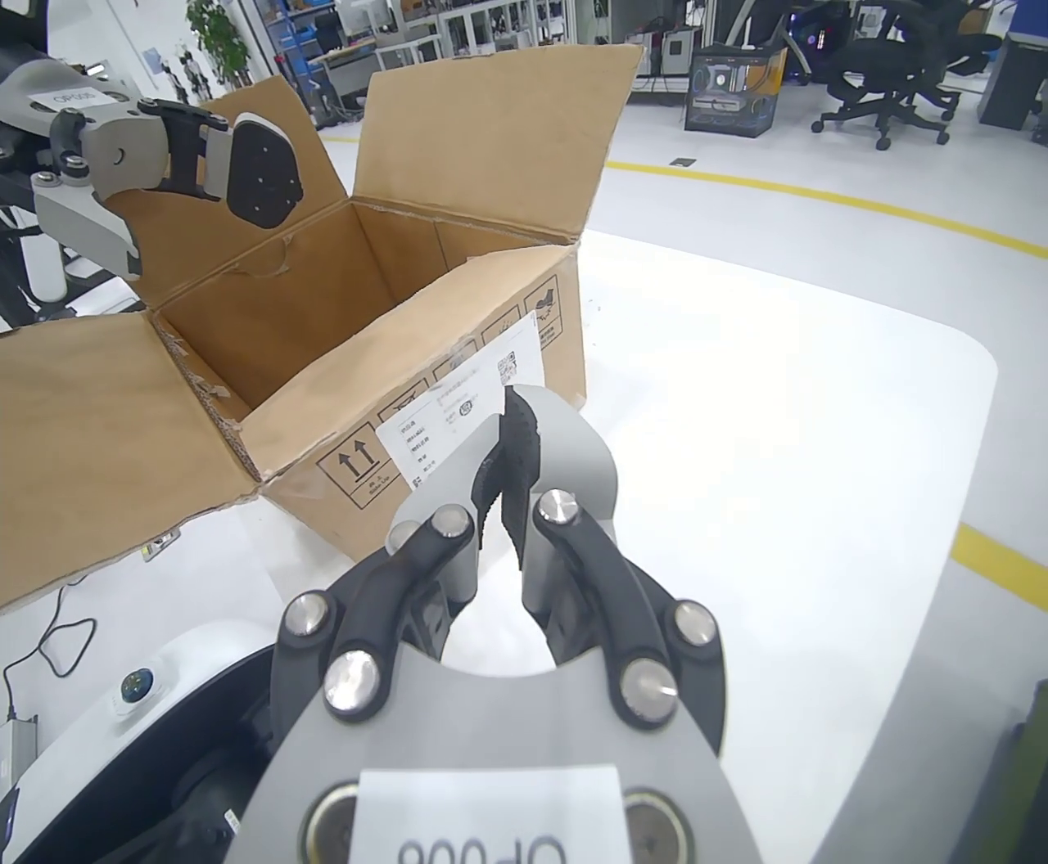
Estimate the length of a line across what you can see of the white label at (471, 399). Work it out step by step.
Real span ≈ 12.2 cm
Opposite edges: (392, 460), (540, 348)
Span in pixels = sqrt((540 - 392)^2 + (460 - 348)^2) = 186 px
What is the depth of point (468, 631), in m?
0.275
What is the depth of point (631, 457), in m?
0.335
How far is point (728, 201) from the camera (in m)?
1.781
